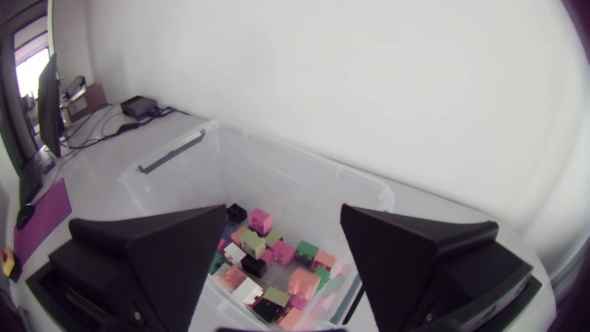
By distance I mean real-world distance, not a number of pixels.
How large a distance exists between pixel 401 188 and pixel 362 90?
0.249 meters

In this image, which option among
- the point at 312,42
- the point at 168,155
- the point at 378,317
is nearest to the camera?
the point at 378,317

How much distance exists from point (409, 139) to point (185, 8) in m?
0.767

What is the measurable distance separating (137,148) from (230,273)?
1.796ft

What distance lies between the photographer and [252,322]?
100mm

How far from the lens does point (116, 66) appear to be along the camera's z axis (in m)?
0.958

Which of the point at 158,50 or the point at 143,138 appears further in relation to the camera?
the point at 158,50

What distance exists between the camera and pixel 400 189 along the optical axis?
44.5cm

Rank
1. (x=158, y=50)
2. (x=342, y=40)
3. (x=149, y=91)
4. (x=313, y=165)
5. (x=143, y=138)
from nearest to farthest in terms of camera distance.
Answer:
(x=313, y=165) < (x=342, y=40) < (x=143, y=138) < (x=158, y=50) < (x=149, y=91)

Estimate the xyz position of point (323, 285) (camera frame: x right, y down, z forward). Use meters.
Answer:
(0.051, 0.182, 0.251)

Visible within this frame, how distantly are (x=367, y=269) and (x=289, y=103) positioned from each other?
1.610 ft

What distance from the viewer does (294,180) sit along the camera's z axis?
0.883 feet

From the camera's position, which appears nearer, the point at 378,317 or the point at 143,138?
the point at 378,317

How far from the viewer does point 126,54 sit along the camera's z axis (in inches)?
32.33

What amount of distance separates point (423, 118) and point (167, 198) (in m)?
0.503

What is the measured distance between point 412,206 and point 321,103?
32.2 cm

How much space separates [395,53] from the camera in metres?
0.342

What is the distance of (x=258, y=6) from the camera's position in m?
0.420

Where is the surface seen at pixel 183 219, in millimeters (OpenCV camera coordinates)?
(-37, 23, 66)

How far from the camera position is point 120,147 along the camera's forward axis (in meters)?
0.572

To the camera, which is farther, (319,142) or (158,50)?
(158,50)

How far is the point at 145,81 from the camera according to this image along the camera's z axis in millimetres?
832

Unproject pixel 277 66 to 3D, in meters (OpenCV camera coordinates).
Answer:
(-0.022, -0.220, 0.490)
